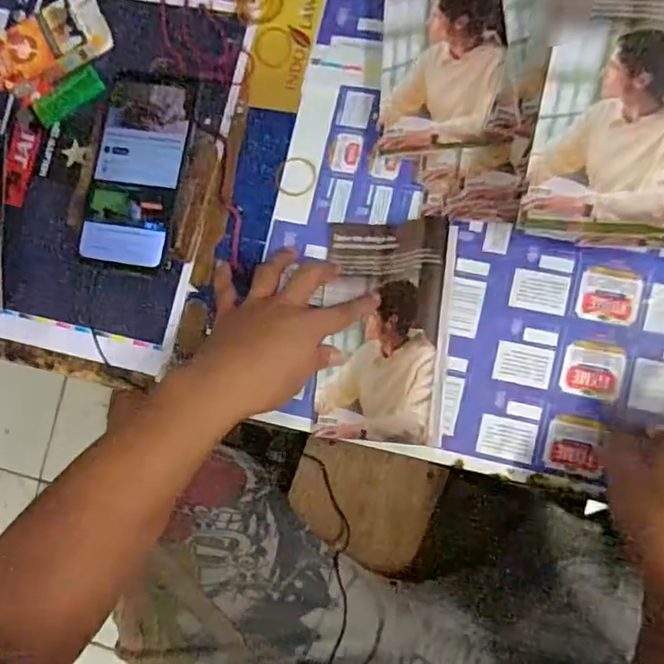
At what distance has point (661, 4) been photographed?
0.442m

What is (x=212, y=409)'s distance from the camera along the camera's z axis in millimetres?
376

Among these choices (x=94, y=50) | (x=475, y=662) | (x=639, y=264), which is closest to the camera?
(x=475, y=662)

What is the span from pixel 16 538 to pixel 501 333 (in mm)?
376

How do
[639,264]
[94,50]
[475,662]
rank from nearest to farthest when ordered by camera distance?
[475,662]
[639,264]
[94,50]

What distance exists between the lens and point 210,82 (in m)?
0.529

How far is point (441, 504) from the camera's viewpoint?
21.32 inches

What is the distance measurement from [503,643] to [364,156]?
0.406m

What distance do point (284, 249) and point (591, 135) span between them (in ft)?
0.758

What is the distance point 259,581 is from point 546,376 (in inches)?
10.78

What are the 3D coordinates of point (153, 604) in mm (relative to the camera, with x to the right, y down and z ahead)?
(-138, 212, 418)

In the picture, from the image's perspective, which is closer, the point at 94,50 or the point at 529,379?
the point at 529,379

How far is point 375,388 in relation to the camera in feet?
1.499

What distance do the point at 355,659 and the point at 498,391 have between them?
9.15 inches

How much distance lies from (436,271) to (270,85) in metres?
0.220

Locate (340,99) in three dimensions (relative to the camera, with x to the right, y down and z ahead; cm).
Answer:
(0.4, -19.2, 52.4)

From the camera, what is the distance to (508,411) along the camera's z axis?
46.7cm

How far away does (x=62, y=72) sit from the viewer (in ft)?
1.746

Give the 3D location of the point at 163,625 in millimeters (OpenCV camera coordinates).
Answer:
(-128, 224, 410)

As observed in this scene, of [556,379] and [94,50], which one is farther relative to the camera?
[94,50]

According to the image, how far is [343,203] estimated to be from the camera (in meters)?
0.506

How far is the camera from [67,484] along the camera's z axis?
34.0cm
